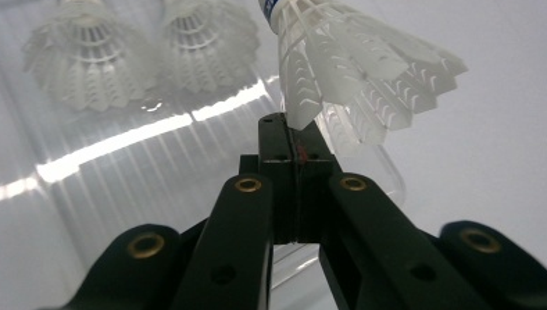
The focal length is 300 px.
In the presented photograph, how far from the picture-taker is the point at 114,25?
205mm

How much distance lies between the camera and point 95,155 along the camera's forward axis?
0.18 metres

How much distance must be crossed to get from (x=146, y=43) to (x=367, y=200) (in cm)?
19.6

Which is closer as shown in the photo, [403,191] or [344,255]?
[344,255]

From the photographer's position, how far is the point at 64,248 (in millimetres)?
167

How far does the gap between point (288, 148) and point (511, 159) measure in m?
0.24

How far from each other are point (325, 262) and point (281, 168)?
29mm

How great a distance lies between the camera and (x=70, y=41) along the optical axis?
0.20 m

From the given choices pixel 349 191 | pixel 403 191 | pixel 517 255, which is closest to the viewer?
pixel 517 255

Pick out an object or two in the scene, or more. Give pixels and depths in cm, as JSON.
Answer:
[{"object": "white shuttlecock", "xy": [351, 67], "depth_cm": 10.1}]

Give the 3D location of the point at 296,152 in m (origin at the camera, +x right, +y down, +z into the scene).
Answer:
(0.007, -0.001, 0.097)

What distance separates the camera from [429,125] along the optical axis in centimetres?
23.9

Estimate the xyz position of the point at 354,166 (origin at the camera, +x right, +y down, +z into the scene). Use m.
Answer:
(0.058, 0.008, 0.216)

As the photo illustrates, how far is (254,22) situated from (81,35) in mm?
120

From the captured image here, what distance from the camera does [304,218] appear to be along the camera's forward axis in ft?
0.30

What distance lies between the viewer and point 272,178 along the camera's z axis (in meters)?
0.09

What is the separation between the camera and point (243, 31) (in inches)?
8.97

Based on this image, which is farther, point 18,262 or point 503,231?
point 503,231
